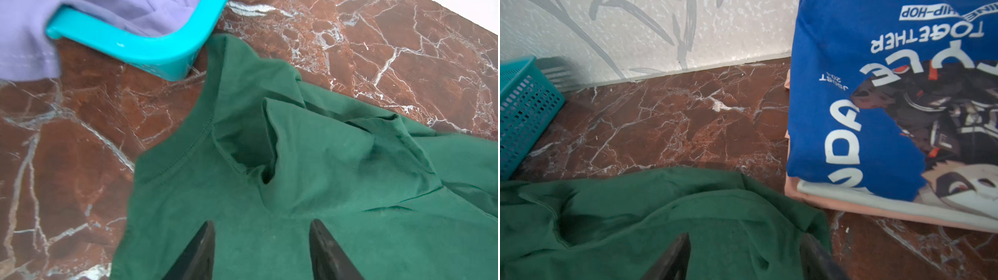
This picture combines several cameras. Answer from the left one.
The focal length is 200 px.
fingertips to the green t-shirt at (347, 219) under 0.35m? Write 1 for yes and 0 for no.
1
